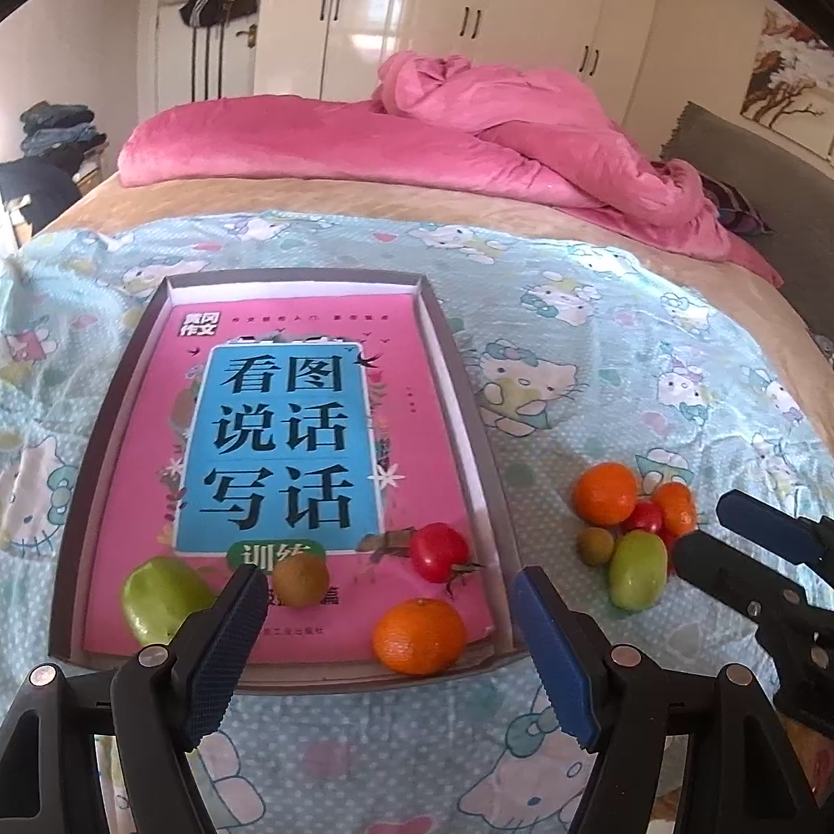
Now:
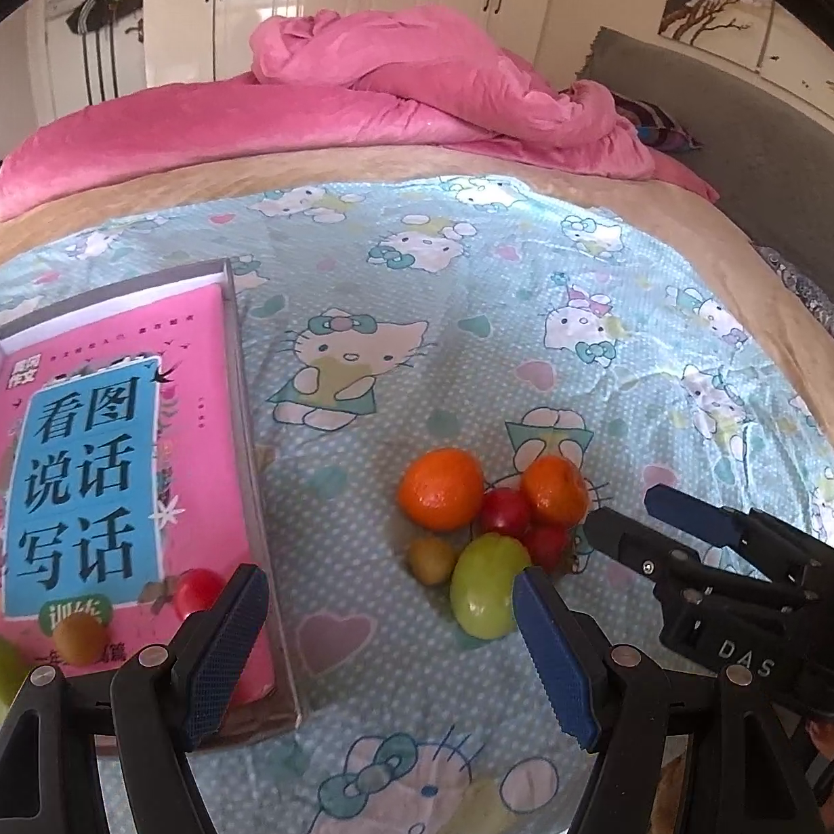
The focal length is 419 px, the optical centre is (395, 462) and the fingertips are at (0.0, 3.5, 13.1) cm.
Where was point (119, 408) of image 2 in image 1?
[324, 379]
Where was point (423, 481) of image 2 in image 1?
[596, 485]
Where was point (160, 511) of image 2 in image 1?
[380, 474]
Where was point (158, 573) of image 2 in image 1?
[378, 528]
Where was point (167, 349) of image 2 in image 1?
[366, 339]
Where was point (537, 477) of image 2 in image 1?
[672, 497]
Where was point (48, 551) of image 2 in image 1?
[245, 492]
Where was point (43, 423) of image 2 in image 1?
[231, 375]
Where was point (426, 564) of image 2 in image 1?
[595, 549]
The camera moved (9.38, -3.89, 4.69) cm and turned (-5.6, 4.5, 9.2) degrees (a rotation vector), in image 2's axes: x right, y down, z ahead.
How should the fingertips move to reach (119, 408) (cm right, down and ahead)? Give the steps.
Same point in image 1: (324, 379)
Lens distortion: too large to triangulate
Depth by eye ≈ 22.1 cm
Right of the camera ≈ -17.4 cm
Down from the camera ≈ -3.4 cm
Offset = (right, down, depth) − fingertips = (-17.4, -3.4, 22.1) − (0.0, 3.5, 13.1) = (-17.4, -6.9, 9.0) cm
Would the fingertips close on that exact spot? no
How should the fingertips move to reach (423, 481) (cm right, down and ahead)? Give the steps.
Same point in image 1: (596, 485)
Lens distortion: too large to triangulate
Depth by eye ≈ 20.2 cm
Right of the camera = (x − centre x) × depth / focal length = (423 − 395) × 20.2 / 419 = 1.3 cm
Down from the camera = (y − centre y) × depth / focal length = (481 − 462) × 20.2 / 419 = 0.9 cm
Offset = (right, down, depth) − fingertips = (1.3, 0.9, 20.2) − (0.0, 3.5, 13.1) = (1.3, -2.6, 7.1) cm
Would the fingertips close on that exact spot? no
